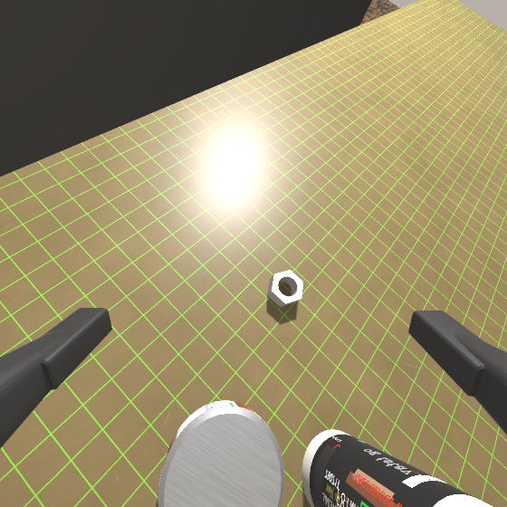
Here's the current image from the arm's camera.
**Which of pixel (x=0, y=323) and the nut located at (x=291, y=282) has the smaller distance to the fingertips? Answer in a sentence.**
Comparing pixel (x=0, y=323) with the nut located at (x=291, y=282), the fingertips are nearer to the nut located at (x=291, y=282).

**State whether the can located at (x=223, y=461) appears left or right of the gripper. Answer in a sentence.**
Relative to the end effector, the can located at (x=223, y=461) falls on the left.

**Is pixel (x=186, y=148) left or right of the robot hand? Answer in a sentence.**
Pixel (x=186, y=148) lies to the gripper's left.

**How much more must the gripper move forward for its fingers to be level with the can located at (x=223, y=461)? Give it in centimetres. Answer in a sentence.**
Looking down the gripper's axis, the fingertips are behind the can located at (x=223, y=461) by 3.8 cm.

